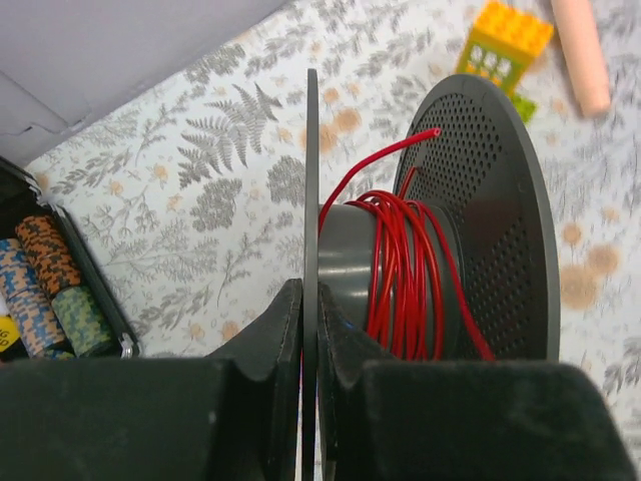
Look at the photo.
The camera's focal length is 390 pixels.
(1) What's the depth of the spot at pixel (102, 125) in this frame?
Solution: About 492 mm
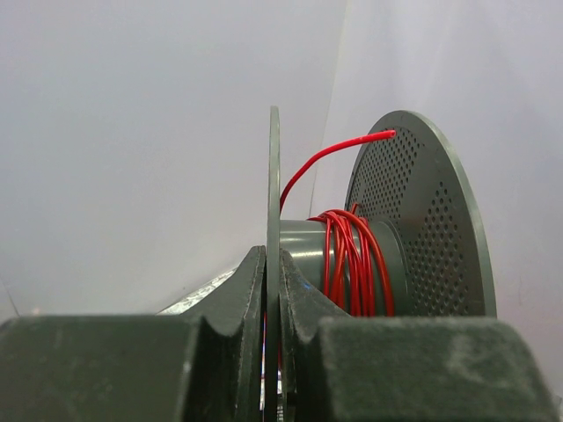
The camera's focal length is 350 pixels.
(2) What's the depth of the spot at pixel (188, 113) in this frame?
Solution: About 672 mm
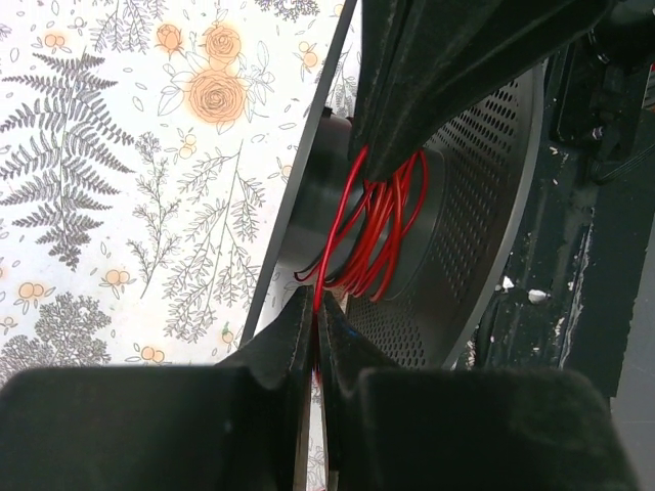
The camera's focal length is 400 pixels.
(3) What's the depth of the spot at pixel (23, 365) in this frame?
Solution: About 282 mm
